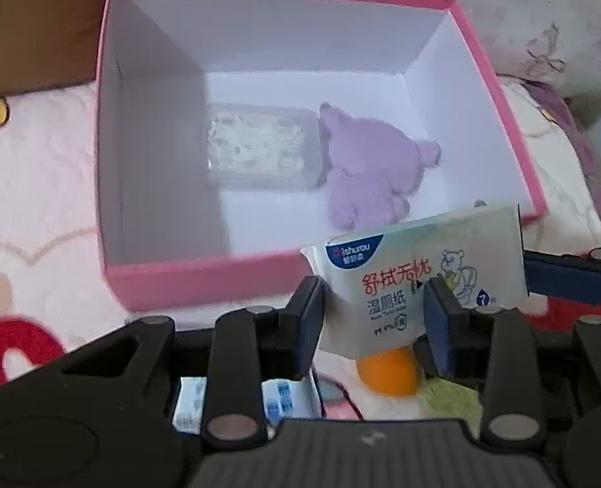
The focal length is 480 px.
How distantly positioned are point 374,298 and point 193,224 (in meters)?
0.22

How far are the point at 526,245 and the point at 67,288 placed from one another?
382 mm

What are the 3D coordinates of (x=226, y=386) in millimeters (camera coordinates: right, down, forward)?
(-13, 23, 76)

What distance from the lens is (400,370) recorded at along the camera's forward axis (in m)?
0.31

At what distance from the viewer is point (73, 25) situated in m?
0.29

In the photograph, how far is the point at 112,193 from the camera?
28.8 cm

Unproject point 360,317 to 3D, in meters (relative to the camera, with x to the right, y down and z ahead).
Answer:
(0.018, 0.023, 0.149)

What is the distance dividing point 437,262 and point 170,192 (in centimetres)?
24.5

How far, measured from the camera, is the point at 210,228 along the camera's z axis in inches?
13.66

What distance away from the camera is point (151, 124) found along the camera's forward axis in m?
0.36

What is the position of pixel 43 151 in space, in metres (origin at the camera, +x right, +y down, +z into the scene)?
(-0.202, -0.064, 0.331)

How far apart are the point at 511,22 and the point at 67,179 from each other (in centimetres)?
42.0

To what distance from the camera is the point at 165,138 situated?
361mm

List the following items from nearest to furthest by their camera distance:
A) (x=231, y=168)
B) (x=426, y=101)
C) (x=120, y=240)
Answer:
(x=120, y=240)
(x=231, y=168)
(x=426, y=101)

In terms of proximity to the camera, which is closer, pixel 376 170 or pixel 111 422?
pixel 111 422

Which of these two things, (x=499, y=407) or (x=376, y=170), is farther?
(x=376, y=170)

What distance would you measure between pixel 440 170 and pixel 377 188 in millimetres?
89

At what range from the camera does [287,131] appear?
13.96 inches

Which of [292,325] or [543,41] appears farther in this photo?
[543,41]

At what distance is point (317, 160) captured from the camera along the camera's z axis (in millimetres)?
359

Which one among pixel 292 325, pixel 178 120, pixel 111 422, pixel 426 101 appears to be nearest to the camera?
pixel 111 422

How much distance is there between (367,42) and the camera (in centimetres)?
38.7

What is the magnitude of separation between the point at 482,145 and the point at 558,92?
24.1cm
